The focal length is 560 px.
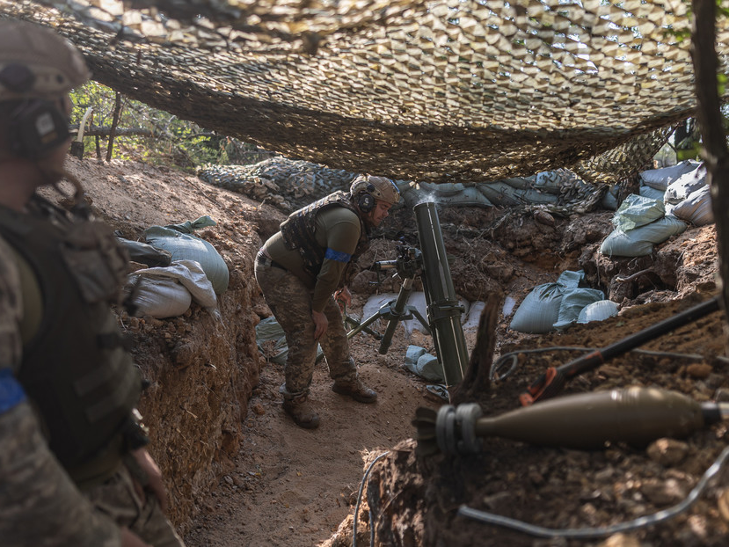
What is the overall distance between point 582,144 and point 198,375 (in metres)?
2.65

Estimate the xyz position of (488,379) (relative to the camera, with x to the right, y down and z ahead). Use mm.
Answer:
(442, 376, 1952)

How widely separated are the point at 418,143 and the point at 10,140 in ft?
6.82

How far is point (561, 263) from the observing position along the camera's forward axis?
6.83m

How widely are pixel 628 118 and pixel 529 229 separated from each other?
4.77 meters

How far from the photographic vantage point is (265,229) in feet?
22.4

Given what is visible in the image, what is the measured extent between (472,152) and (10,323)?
2460mm

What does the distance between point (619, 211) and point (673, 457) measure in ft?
15.2

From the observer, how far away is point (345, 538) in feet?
8.84

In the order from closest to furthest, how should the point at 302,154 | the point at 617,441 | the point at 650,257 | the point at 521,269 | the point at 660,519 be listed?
the point at 660,519 < the point at 617,441 < the point at 302,154 < the point at 650,257 < the point at 521,269

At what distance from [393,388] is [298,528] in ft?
7.49

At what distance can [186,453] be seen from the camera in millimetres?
3321

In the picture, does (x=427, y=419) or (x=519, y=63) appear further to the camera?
(x=519, y=63)

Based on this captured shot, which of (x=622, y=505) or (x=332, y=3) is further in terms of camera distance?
(x=332, y=3)

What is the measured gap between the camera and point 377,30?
2.04 meters

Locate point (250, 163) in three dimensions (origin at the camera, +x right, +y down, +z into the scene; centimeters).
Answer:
(-196, -191, 969)

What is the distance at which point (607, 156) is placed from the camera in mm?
3205

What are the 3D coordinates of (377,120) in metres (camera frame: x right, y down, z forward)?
(0.07, -0.75, 2.73)

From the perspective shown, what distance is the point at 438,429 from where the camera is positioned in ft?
5.07

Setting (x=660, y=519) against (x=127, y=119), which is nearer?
(x=660, y=519)

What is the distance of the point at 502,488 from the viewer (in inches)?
55.5

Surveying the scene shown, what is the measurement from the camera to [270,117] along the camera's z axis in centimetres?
284

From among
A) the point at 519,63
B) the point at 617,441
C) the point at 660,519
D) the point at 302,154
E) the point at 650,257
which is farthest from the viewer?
the point at 650,257
